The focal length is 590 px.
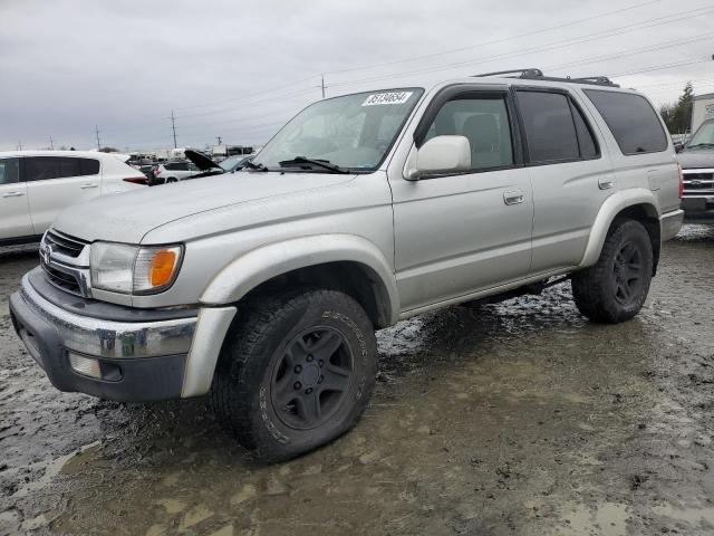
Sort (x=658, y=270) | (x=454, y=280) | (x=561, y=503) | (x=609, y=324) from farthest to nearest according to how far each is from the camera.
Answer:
(x=658, y=270) > (x=609, y=324) > (x=454, y=280) > (x=561, y=503)

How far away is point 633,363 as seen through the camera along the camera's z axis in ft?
13.0

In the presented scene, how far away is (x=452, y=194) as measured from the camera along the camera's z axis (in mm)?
3348

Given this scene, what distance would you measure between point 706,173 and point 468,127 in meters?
6.44

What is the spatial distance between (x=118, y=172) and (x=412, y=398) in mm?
7423

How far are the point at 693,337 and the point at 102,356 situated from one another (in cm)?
409

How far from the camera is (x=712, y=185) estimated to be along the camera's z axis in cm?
838

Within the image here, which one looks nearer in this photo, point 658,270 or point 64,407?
point 64,407

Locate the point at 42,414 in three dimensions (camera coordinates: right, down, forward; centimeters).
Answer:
(-185, 86, 350)

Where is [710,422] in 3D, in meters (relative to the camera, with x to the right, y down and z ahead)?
(1.85, 0.81, 3.11)

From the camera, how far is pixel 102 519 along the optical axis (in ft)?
8.05

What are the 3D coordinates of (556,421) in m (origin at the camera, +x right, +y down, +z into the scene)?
(1.06, 0.82, 3.16)

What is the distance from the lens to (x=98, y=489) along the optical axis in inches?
105

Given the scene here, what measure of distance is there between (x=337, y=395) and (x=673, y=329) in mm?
3035

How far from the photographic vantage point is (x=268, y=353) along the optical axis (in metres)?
2.62

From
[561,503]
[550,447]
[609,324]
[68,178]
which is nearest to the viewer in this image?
[561,503]

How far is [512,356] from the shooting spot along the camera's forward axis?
4.18m

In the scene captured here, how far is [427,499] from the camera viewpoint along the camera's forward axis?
98.6 inches

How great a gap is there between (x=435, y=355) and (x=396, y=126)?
5.70 feet

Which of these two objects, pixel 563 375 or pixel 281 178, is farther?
pixel 563 375

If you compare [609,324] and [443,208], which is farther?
[609,324]

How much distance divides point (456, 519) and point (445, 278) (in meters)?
1.40

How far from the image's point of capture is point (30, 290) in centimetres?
300
